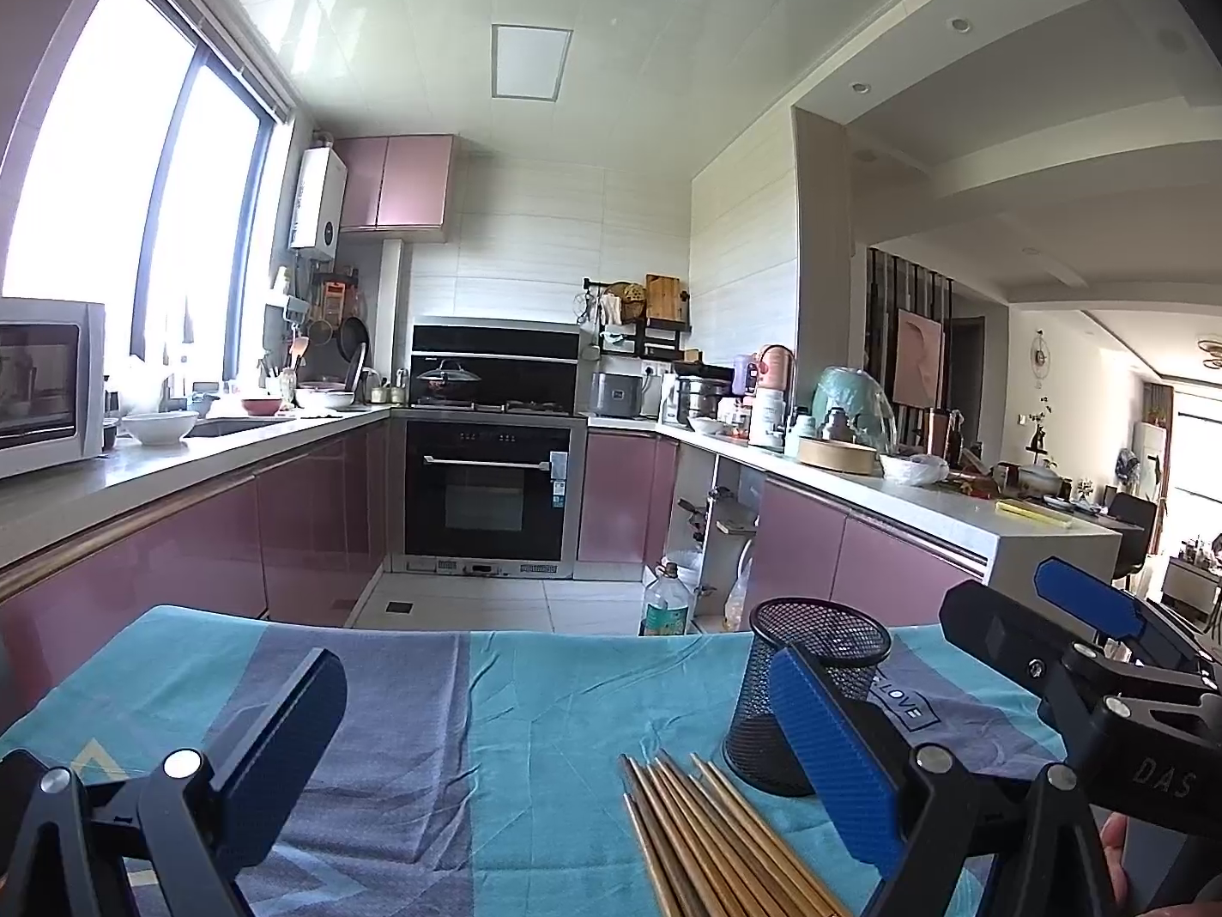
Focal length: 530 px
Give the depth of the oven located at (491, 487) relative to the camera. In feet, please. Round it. Close to 8 feet.
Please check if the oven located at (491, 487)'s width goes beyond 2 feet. Yes
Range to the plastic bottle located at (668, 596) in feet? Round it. I'd estimate 6 feet.
